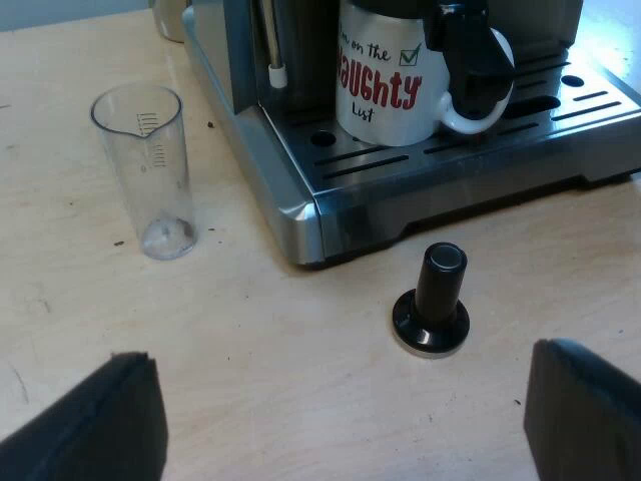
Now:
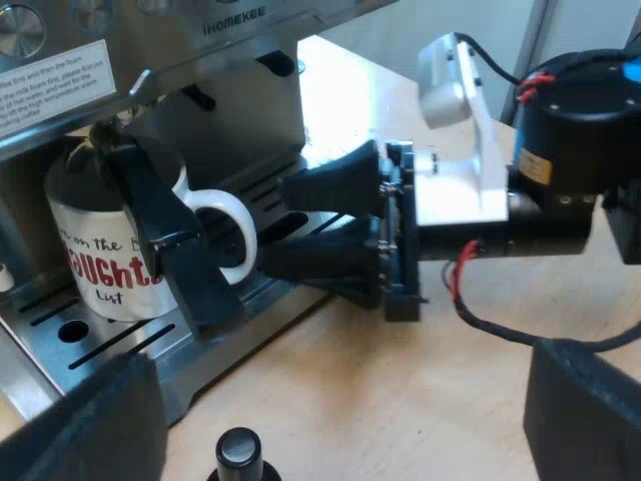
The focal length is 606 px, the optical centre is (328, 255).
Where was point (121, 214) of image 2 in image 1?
[400, 23]
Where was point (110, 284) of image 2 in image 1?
[368, 97]
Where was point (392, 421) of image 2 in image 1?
[594, 313]
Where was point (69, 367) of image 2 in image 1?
[313, 163]
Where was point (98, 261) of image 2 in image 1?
[365, 69]
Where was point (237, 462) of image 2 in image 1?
[444, 268]
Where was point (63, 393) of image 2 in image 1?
[305, 180]
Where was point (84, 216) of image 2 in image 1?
[368, 19]
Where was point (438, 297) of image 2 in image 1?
out of view
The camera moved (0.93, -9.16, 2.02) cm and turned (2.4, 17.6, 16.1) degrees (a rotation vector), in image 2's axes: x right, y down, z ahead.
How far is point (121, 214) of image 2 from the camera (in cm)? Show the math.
Match in image 1: (400, 23)
Lens distortion: small
Without the rotation = (400, 23) rotated by (-2.4, -17.6, -16.1) degrees = (150, 61)
Shift in y = 61 − 214 = -153 px
Pixels from centre = 61 − 255 = -194 px
Depth = (focal length × move down − pixels from centre × move ahead) ÷ shift = (606 × (-9.16) − (-194) × 2.02) ÷ (-153) = (-5550.96 − (-391.88)) ÷ (-153) = -5159.08 ÷ (-153) = 33.7 cm
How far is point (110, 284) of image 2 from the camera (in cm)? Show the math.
Match in image 1: (368, 97)
Lens distortion: small
Without the rotation = (368, 97) rotated by (-2.4, -17.6, -16.1) degrees = (138, 140)
Shift in y = 140 − 284 = -144 px
Pixels from centre = 140 − 255 = -115 px
Depth = (focal length × move down − pixels from centre × move ahead) ÷ shift = (606 × (-9.16) − (-115) × 2.02) ÷ (-144) = (-5550.96 − (-232.3)) ÷ (-144) = -5318.66 ÷ (-144) = 36.9 cm
